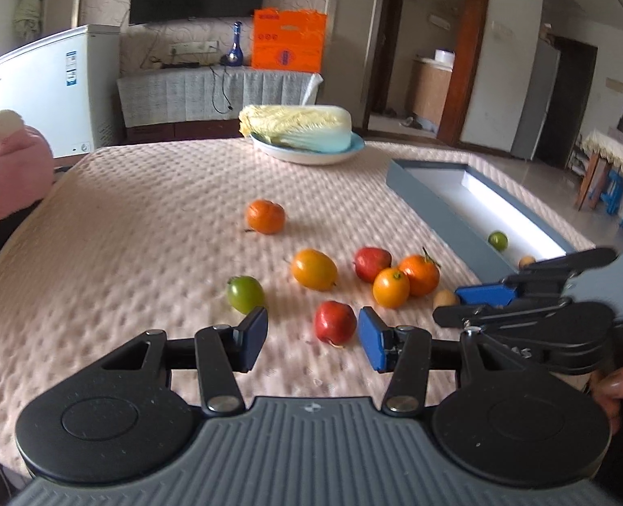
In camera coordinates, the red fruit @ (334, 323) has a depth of 21cm.
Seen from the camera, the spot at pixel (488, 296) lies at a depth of 22cm.
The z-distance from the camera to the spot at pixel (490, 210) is 43cm.
